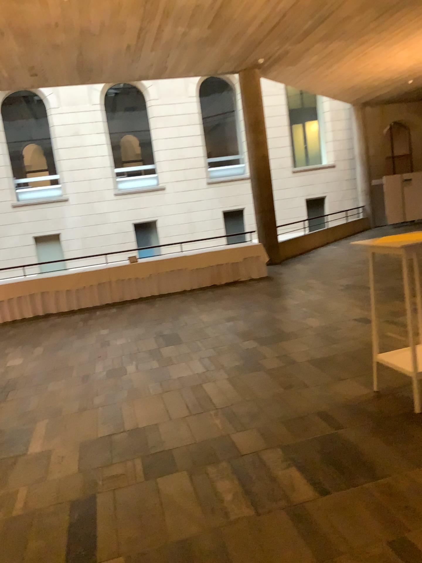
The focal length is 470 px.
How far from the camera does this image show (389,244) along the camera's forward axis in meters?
3.26

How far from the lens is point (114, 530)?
94.6 inches

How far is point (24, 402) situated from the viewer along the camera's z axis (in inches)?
171

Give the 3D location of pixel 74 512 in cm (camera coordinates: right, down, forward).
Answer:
(-75, 132, 259)

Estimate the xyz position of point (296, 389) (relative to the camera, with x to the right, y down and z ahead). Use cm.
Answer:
(71, 93, 381)

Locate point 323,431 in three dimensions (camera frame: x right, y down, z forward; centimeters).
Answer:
(75, 103, 309)

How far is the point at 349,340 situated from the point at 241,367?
1.15 m

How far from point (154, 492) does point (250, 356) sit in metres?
2.27

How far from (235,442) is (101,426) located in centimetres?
114

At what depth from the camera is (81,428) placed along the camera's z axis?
143 inches

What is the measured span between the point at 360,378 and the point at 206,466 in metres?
1.63

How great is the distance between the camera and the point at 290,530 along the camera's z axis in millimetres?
2217

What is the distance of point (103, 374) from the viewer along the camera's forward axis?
4.87 meters

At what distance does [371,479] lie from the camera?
2.51 metres

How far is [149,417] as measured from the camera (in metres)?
3.66

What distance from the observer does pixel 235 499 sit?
251cm
